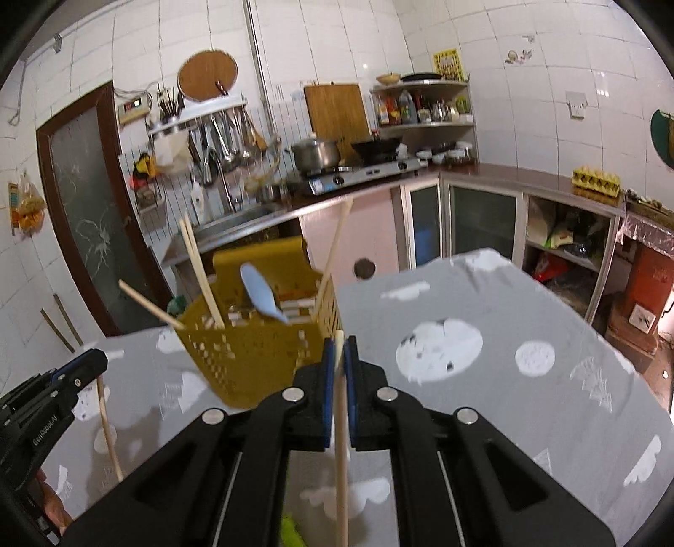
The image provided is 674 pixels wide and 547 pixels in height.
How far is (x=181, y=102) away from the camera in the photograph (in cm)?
101.7

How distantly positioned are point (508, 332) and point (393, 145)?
1353 mm

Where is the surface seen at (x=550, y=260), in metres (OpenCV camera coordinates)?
(1.167, -0.086, 1.072)

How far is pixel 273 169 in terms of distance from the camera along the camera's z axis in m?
1.433

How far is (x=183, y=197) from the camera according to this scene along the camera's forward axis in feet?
4.147

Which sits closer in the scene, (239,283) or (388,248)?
(239,283)

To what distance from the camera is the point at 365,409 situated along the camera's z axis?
7.4 cm

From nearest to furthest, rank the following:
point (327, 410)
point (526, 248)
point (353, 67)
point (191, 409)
point (327, 410) < point (191, 409) < point (526, 248) < point (353, 67)

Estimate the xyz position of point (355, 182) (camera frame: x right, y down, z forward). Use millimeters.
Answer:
(85, -459, 1211)

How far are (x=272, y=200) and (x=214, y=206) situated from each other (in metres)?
0.358

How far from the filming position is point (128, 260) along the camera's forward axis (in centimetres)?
121.6

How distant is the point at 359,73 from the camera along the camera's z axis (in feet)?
4.848

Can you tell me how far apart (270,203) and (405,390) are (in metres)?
1.238

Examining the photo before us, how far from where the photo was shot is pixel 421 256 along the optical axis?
1559 millimetres

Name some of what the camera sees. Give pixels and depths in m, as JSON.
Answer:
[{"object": "light-blue plastic spoon", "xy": [259, 290], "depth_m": 0.247}]

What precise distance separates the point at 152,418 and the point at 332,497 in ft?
0.870

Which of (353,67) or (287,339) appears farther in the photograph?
(353,67)

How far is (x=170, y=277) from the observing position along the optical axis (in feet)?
4.523
